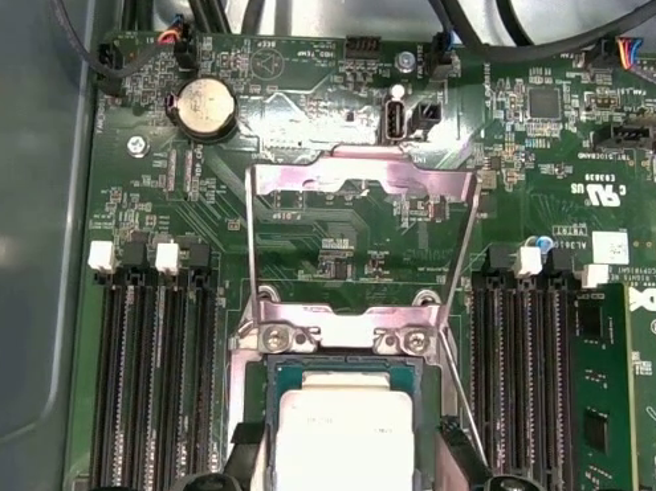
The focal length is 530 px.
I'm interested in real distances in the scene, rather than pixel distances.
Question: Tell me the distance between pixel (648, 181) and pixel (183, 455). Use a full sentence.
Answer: Measured in 3D, the distance from pixel (648, 181) to pixel (183, 455) is 189 millimetres.

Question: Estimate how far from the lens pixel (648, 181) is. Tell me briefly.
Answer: From the lens, pixel (648, 181) is about 191 millimetres away.

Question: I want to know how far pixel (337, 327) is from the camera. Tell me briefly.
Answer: The distance from the camera to pixel (337, 327) is 174 millimetres.

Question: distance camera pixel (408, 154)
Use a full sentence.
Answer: From the viewpoint of this photo, pixel (408, 154) is 187 millimetres away.

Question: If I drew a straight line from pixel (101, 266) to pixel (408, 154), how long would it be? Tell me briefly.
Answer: The Euclidean distance from pixel (101, 266) to pixel (408, 154) measures 109 millimetres.

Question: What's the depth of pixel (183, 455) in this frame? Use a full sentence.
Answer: From the viewpoint of this photo, pixel (183, 455) is 171 millimetres away.

